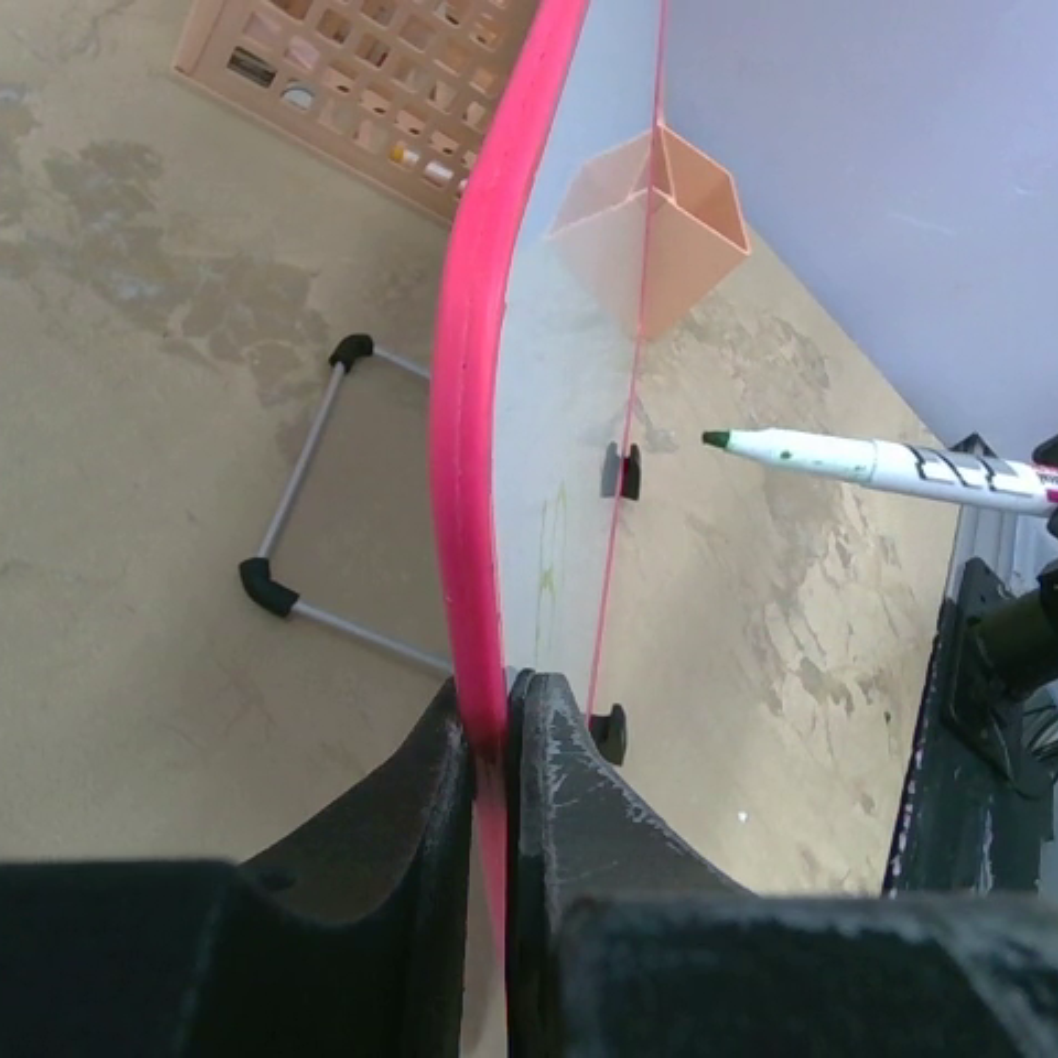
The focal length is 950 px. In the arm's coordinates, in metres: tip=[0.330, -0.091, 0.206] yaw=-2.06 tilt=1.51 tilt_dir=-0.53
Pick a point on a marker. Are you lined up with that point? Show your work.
Marker: pixel (966, 479)
Where the gripper would land if it went straight down: (151, 962)
Gap right in the picture ≈ 0.078 m
Gap up in the picture ≈ 0.055 m
Picture right, in the arm's axes = (cos(yaw), sin(yaw)) = (cos(-2.06), sin(-2.06)) = (-0.470, -0.883)
Picture up, in the arm's axes = (-sin(yaw), cos(yaw)) = (0.883, -0.470)
Move = gap right × picture right + gap up × picture up = 0.078 × (-0.470, -0.883) + 0.055 × (0.883, -0.470) = (0.012, -0.095) m
Goal = tip + move = (0.330, -0.091) + (0.012, -0.095) = (0.342, -0.186) m
Distance to move = √(0.012² + (-0.095)²) = 0.096 m
Lined up (within 0.02 m)? 0.096 ≥ 0.02, so no
